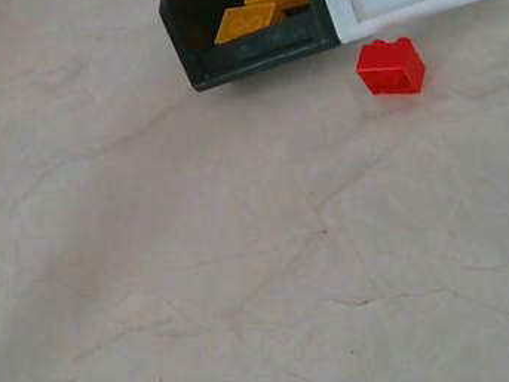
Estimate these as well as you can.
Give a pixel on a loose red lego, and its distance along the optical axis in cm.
x=391, y=66, 35.1 cm

